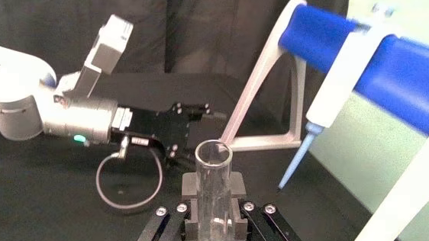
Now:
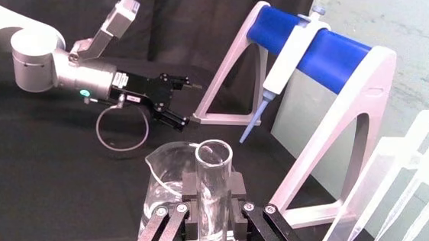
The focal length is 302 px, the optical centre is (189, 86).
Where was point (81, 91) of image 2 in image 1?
[75, 137]
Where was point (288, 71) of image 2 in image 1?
[342, 96]
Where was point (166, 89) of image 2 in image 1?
[181, 124]
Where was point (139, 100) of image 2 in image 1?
[147, 142]
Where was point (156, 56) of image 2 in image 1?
[174, 65]
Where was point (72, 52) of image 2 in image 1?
[57, 92]
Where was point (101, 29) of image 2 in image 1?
[86, 63]
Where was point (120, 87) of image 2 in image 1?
[121, 129]
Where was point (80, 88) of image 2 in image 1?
[73, 133]
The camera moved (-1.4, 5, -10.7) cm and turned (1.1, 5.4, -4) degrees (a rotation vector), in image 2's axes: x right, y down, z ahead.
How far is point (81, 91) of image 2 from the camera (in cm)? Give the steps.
Same point in image 1: (75, 137)
Lens distortion: small
Corrected for the turn = (75, 137) rotated by (-1.1, -5.4, 4) degrees = (37, 136)
Parallax in y = 136 - 91 = 45 px
Pixels from centre = 136 - 86 = 50 px
Depth = (focal length * move down - pixels from centre * move ahead) / parallax = (302 * 5 - 50 * (-10.7)) / 45 = (1510 - (-535)) / 45 = 2045 / 45 = 45.4 cm
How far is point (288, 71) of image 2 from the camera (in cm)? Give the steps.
Same point in image 1: (342, 96)
Lens distortion: small
Corrected for the turn = (342, 96) rotated by (-1.1, -5.4, 4) degrees = (307, 111)
Parallax in y = 111 - 71 = 40 px
Pixels from centre = 111 - 86 = 25 px
Depth = (focal length * move down - pixels from centre * move ahead) / parallax = (302 * 5 - 25 * (-10.7)) / 40 = (1510 - (-267.5)) / 40 = 1777.5 / 40 = 44.4 cm
